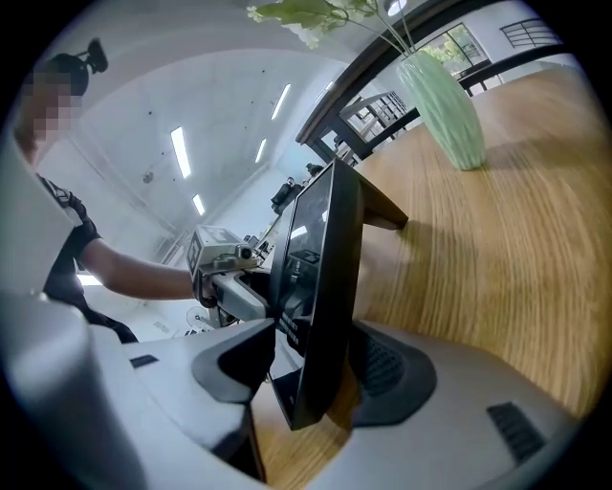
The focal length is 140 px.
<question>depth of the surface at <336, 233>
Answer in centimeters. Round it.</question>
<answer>9 centimeters</answer>
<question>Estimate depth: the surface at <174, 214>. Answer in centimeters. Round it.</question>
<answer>346 centimeters</answer>
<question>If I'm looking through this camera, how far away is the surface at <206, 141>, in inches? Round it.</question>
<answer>108 inches</answer>
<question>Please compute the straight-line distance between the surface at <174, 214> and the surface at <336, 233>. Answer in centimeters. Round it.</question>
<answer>542 centimeters</answer>
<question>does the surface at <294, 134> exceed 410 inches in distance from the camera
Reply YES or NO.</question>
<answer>NO</answer>
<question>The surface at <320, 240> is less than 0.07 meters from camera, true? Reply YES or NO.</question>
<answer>NO</answer>
